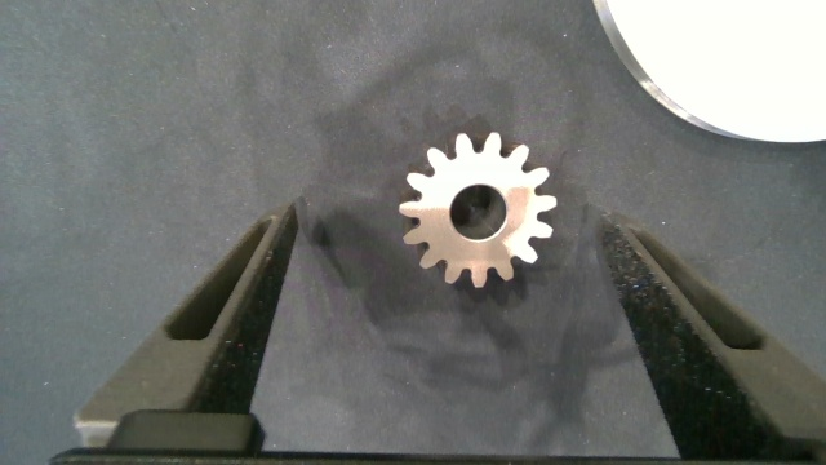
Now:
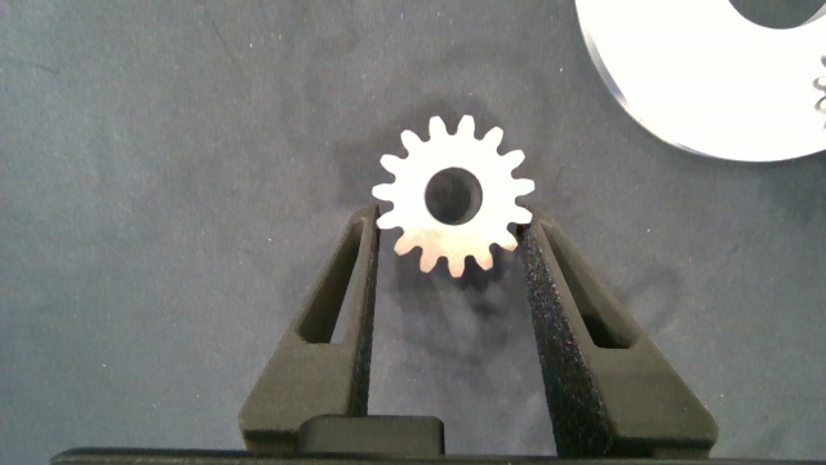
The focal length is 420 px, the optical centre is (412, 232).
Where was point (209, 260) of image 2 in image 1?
[159, 263]
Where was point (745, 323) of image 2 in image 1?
[768, 325]
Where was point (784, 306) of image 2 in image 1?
[812, 306]
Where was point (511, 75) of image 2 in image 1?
[506, 42]
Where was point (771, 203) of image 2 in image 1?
[804, 190]
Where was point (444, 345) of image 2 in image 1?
[431, 354]
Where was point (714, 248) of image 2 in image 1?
[736, 242]
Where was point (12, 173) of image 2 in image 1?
out of view
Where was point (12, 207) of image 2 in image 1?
out of view
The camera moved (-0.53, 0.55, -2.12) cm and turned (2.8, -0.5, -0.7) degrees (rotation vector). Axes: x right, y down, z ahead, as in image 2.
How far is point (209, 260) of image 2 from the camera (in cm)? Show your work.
In image 1: (159, 263)
Lens distortion: small
Without the rotation = (159, 263) rotated by (-2.8, 0.5, 0.7) degrees = (162, 280)
Parallax in x = 162 − 209 = -47 px
Pixels from centre = 162 − 412 = -250 px
Depth = (focal length × move right − pixels from centre × move ahead) ÷ parallax = (420 × (-0.53) − (-250) × (-2.12)) ÷ (-47) = (-222.6 − 530) ÷ (-47) = -752.6 ÷ (-47) = 16.0 cm
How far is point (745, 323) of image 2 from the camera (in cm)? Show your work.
In image 1: (768, 325)
Lens distortion: small
Without the rotation = (768, 325) rotated by (-2.8, 0.5, 0.7) degrees = (778, 352)
Parallax in x = 778 − 745 = 33 px
Pixels from centre = 778 − 412 = 366 px
Depth = (focal length × move right − pixels from centre × move ahead) ÷ parallax = (420 × (-0.53) − 366 × (-2.12)) ÷ 33 = (-222.6 − (-775.92)) ÷ 33 = 553.32 ÷ 33 = 16.8 cm
